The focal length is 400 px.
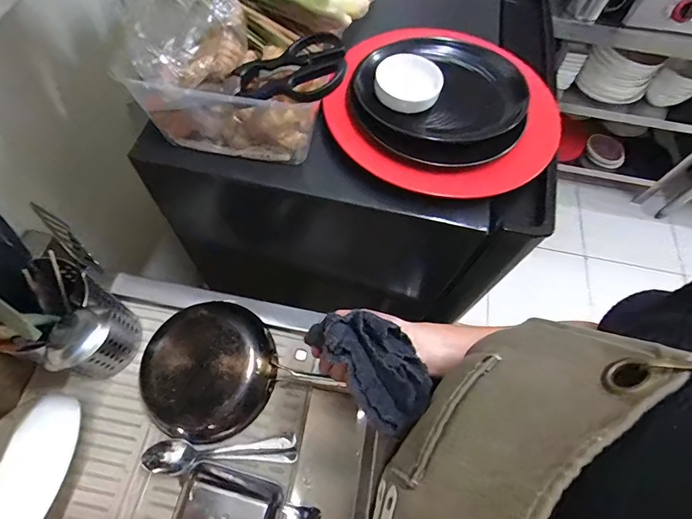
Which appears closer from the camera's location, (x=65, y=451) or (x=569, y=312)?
(x=65, y=451)

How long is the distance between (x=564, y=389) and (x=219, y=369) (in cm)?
44.2

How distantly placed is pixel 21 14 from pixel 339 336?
0.600 metres

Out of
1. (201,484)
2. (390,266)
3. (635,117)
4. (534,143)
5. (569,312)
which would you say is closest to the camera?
(534,143)

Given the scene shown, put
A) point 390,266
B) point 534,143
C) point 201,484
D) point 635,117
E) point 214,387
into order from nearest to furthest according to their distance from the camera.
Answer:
point 534,143
point 201,484
point 214,387
point 390,266
point 635,117

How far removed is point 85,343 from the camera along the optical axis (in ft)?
1.360

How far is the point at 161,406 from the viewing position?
544 mm

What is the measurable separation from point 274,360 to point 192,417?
134mm

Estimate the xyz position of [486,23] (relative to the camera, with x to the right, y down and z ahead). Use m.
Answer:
(0.255, -0.431, 0.725)

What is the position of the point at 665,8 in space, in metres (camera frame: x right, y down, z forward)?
(0.907, -0.718, 1.153)

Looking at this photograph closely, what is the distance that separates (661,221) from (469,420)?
2.029 metres

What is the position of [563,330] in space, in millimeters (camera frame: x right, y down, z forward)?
(157, 51, 297)

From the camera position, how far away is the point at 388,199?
1.444 feet

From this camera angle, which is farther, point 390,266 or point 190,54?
point 390,266

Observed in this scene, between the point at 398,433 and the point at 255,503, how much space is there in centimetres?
24.5

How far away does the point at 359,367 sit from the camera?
0.386 meters

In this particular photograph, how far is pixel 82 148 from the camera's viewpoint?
0.627 metres

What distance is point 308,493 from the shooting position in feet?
3.345

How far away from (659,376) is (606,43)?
4.773 feet

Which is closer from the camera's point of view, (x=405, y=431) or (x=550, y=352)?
(x=550, y=352)

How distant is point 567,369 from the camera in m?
0.270

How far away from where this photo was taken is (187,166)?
445 mm

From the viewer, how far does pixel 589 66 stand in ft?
4.587
